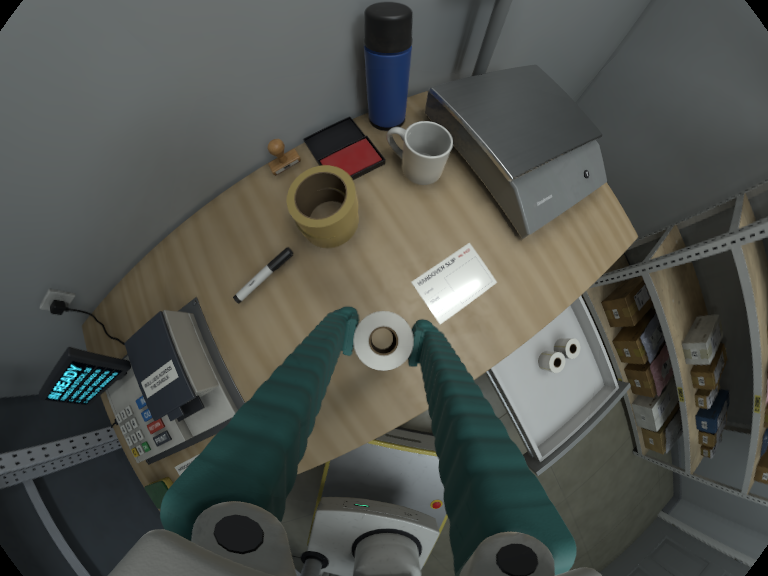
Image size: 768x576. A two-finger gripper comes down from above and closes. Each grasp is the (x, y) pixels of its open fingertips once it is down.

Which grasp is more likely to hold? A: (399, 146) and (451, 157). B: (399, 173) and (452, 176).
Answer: A

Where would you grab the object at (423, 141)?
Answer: [[400, 144], [451, 156]]

